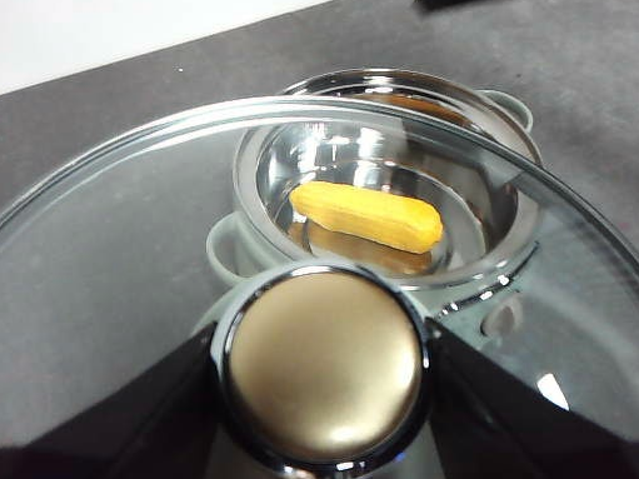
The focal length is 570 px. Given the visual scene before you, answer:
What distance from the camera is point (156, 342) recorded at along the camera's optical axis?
47.8 centimetres

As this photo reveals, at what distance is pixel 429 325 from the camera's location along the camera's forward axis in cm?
12.4

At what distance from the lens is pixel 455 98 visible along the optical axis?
1.629 ft

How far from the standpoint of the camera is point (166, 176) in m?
0.573

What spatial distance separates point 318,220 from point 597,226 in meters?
0.319

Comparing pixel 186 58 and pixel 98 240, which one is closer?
pixel 98 240

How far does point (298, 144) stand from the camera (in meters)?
0.470

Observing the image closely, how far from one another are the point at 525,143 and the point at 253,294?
1.313ft

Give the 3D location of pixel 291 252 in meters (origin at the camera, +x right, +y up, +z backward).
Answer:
(-0.019, -0.008, -0.382)

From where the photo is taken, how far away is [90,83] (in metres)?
0.716

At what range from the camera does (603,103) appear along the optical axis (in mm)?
707

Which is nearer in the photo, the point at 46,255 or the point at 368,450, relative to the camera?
the point at 368,450

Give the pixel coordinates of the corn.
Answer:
(365, 215)

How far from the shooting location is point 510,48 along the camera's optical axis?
78.6cm

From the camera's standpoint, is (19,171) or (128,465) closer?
(128,465)

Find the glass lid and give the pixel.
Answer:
(100, 248)

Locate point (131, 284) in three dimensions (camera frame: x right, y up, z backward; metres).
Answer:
(-0.167, -0.040, -0.510)

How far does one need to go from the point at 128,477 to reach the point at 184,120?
15.1 cm

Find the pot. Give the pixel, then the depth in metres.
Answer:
(388, 180), 0.486 metres

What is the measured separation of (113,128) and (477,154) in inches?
21.55
